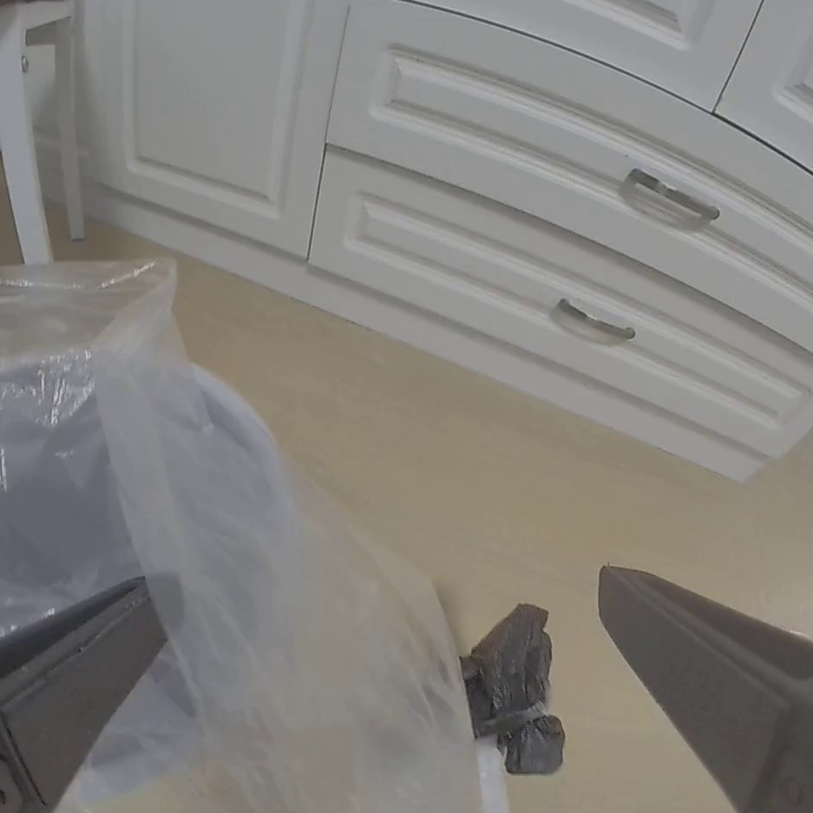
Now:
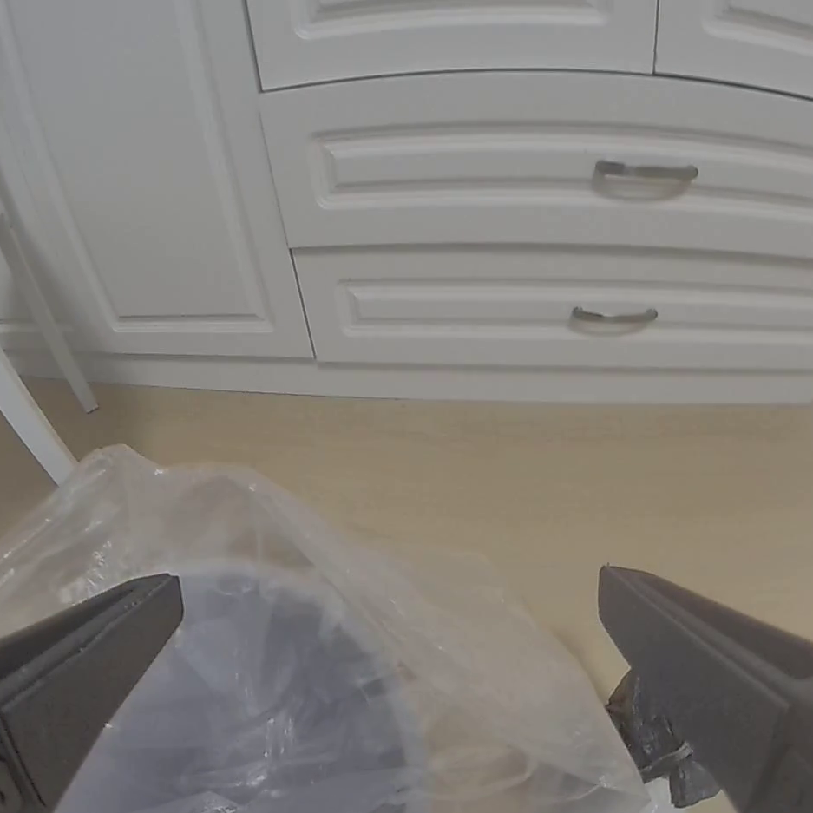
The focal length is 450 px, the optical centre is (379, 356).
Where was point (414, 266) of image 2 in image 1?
[432, 203]
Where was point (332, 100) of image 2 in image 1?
[419, 21]
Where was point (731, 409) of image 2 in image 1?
[668, 457]
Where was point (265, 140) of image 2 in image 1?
[343, 34]
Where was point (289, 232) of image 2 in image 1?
[331, 127]
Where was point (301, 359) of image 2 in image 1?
[294, 256]
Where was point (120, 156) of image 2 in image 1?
[203, 3]
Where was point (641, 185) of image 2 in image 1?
[665, 207]
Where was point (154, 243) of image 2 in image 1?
[201, 95]
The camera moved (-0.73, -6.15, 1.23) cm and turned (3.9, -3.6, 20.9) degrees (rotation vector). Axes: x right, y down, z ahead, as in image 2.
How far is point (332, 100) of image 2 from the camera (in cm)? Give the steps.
In image 1: (419, 21)
Lens distortion: too large to triangulate
Depth: about 41.5 cm
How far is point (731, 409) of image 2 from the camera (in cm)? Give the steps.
In image 1: (668, 457)
Lens distortion: too large to triangulate
Depth: about 57.9 cm
